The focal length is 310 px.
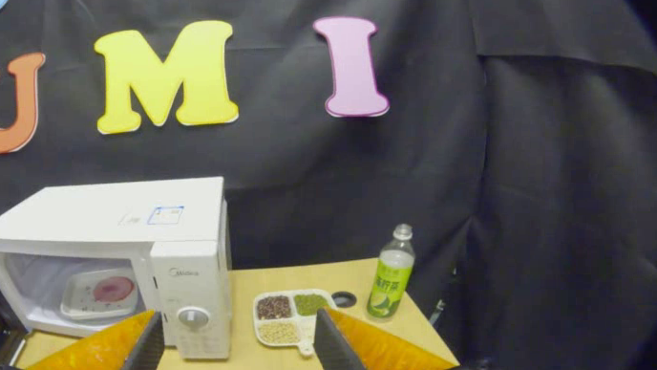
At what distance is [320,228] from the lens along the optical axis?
0.836m

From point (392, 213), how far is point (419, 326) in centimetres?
41.5

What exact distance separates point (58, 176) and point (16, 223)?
342 millimetres

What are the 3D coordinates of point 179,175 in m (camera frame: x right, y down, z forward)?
(-0.372, -0.030, 0.699)

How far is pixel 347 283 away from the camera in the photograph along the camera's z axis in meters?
0.659

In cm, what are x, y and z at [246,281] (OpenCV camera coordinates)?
(-17.3, 24.6, 63.3)

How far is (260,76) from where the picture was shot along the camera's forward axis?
0.690 meters

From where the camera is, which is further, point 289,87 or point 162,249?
point 289,87

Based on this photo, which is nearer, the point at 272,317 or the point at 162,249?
the point at 162,249

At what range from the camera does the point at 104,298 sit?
1.362 feet

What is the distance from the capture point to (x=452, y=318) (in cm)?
103.8

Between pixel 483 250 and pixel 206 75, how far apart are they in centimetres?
99.2

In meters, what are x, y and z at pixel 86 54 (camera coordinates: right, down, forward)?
(-0.558, -0.391, 0.512)

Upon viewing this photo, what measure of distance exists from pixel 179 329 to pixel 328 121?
0.616m

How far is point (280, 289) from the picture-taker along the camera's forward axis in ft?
2.031

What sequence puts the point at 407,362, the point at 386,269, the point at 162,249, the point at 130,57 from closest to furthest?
1. the point at 407,362
2. the point at 162,249
3. the point at 386,269
4. the point at 130,57

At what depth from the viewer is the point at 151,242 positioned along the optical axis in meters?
0.320

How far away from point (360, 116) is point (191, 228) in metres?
0.557

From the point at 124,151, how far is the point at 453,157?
91.4 centimetres

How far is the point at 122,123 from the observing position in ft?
1.982

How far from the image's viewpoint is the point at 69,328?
329mm

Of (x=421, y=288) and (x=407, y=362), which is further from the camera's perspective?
(x=421, y=288)

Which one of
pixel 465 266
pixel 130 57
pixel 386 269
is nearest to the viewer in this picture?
pixel 386 269
